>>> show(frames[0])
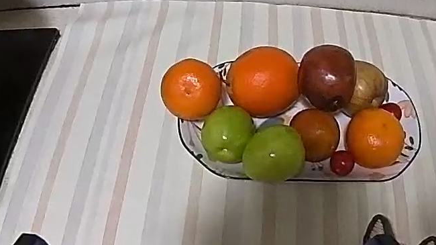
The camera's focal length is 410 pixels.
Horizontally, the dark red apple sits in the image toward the right.
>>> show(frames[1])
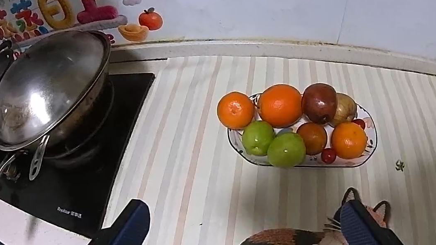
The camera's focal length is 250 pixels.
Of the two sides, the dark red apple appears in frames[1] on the right.
